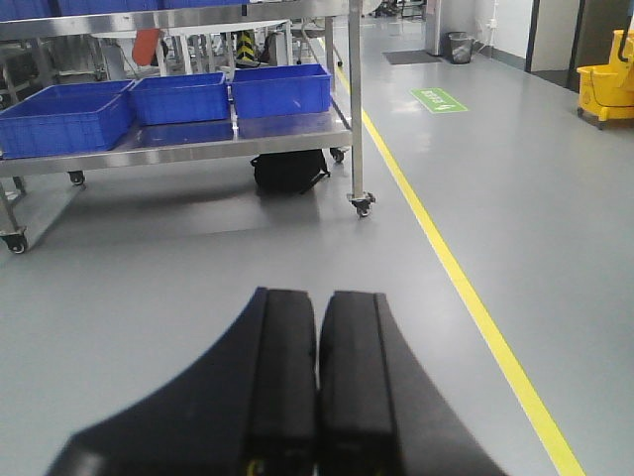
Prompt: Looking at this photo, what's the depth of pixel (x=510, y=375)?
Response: 1.28 m.

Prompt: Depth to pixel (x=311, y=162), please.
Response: 2.31 m.

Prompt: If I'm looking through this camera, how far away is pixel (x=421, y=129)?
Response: 3.12 m.

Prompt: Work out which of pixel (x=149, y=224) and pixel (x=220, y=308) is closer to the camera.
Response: Pixel (x=220, y=308).

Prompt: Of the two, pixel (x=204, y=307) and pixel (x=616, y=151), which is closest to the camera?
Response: Pixel (x=204, y=307).

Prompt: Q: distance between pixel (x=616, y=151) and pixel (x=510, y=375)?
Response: 1.88 m.

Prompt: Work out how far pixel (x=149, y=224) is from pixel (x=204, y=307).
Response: 0.70 m.

